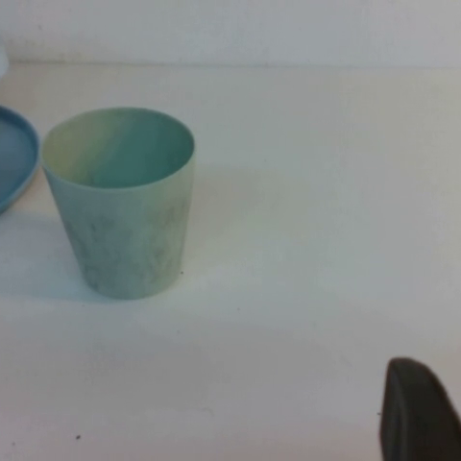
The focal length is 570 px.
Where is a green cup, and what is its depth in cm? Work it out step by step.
Pixel: (119, 163)
Edges: (118, 108), (118, 298)
Size in the image = 298 - 108 = 190 px
Physical size ≈ 10.6 cm
Distance from the camera = focal length * physical size / size in the image = 570 * 10.6 / 190 = 31.8 cm
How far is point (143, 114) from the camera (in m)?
0.322
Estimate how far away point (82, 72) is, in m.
0.553
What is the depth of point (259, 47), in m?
0.563
